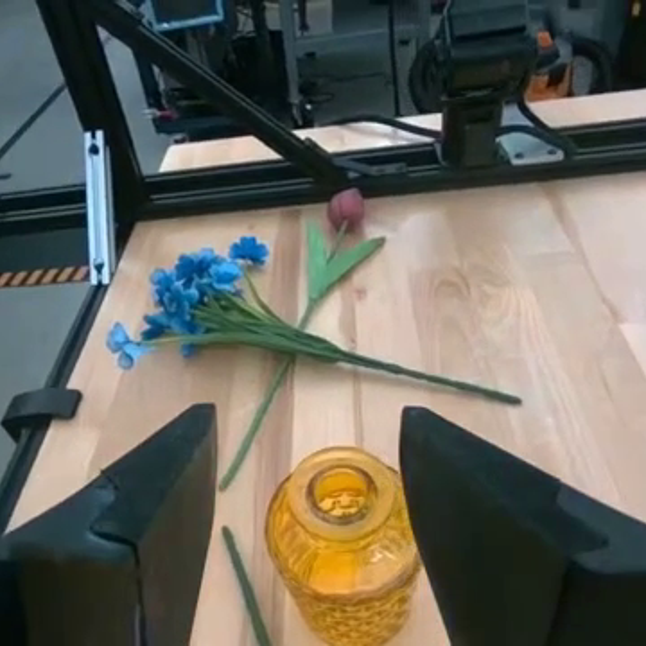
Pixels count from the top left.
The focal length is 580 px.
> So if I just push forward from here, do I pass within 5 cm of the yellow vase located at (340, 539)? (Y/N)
N
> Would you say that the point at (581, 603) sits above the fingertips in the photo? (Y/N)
N
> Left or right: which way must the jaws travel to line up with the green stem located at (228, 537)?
left
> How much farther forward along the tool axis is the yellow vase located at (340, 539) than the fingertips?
about 9.2 cm
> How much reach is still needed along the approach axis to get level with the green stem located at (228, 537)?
about 18.0 cm
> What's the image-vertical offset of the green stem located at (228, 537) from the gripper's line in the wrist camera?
down: 18.1 cm
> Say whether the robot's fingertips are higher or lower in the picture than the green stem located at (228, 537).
higher
